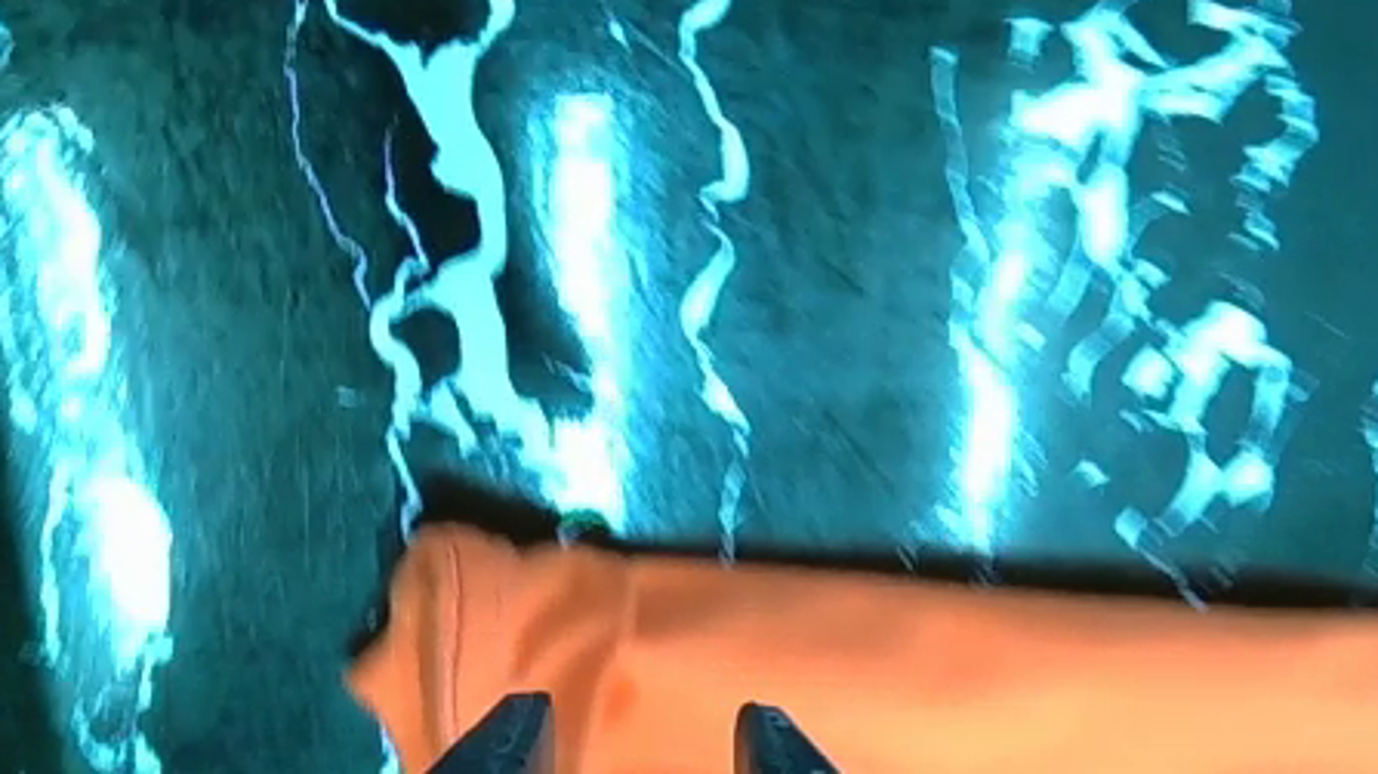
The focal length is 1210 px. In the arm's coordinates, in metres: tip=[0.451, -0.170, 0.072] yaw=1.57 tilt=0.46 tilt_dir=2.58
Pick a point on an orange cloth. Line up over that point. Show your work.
Orange cloth: at (1163, 772)
Where the gripper would land: (562, 539)
Offset right in the picture ≈ 0.115 m
Offset up in the picture ≈ -0.057 m
Picture right, in the arm's axes = (cos(yaw), sin(yaw)) = (cos(1.57), sin(1.57)) = (0.001, 1.000)
Picture up, in the arm's axes = (-sin(yaw), cos(yaw)) = (-1.000, 0.001)
Move = offset right × picture right + offset up × picture up = 0.115 × (0.001, 1.000) + (-0.057) × (-1.000, 0.001) = (0.057, 0.115) m
Target = tip + move = (0.451, -0.170) + (0.057, 0.115) = (0.508, -0.055) m
Distance to move = √(0.057² + 0.115²) = 0.128 m
Already lined up (within 0.02 m)? 0.128 ≥ 0.02, so no
